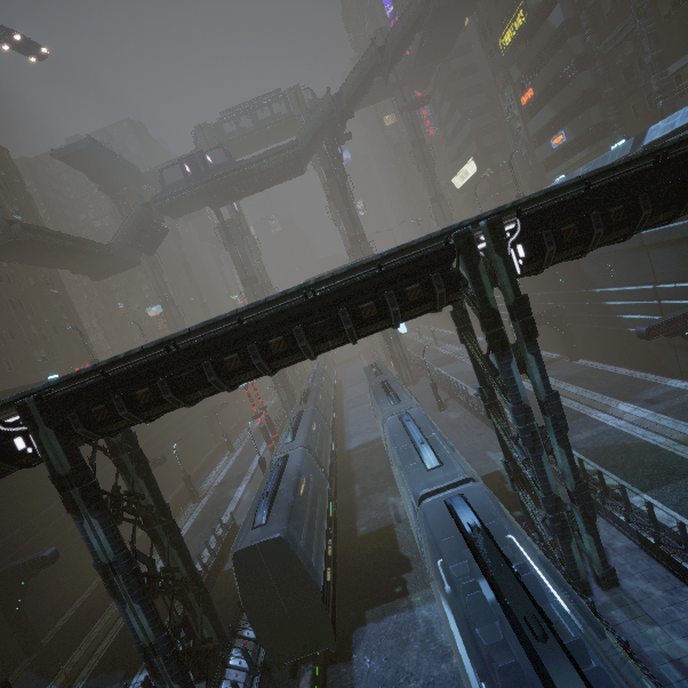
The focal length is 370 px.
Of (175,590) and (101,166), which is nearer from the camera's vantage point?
(175,590)

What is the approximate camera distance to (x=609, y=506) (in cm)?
1361

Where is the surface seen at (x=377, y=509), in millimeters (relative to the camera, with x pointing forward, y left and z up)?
(22306, -2067, -10160)

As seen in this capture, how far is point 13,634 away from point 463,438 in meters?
27.6

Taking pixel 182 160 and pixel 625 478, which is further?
pixel 182 160

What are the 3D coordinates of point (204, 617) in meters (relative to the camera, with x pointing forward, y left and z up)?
(14.04, 5.44, -10.65)

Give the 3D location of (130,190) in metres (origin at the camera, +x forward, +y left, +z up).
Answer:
(59.17, 34.35, 24.70)

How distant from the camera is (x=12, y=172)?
47674 millimetres

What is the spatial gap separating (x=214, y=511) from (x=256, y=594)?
687 inches

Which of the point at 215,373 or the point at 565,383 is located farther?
the point at 565,383

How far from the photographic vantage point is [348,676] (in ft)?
42.4

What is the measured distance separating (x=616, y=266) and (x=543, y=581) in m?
22.2

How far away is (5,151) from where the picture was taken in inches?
1886

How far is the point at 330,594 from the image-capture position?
14.0 metres

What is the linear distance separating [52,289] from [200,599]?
45427mm

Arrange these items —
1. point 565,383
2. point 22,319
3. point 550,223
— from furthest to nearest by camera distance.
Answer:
point 22,319
point 565,383
point 550,223

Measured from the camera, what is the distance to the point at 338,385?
61.5m

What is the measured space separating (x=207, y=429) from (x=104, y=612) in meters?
28.4

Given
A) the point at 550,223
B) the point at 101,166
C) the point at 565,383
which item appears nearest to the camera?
the point at 550,223

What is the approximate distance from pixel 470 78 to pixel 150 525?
68.9 metres

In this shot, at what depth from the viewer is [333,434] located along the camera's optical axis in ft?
101

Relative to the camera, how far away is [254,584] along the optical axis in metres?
12.7

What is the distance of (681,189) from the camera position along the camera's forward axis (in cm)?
984
